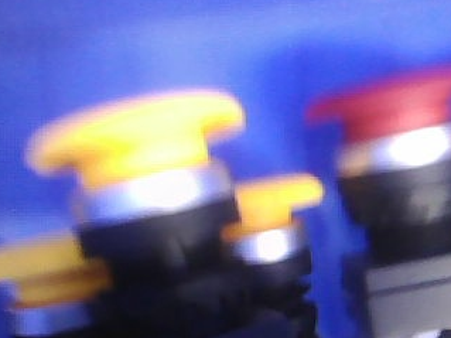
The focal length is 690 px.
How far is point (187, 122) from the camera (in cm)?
10.9
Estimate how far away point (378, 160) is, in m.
0.143
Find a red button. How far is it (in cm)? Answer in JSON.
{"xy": [409, 102], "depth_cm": 13.9}
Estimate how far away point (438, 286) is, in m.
0.143
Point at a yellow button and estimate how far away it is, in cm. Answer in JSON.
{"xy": [116, 142], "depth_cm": 11.0}
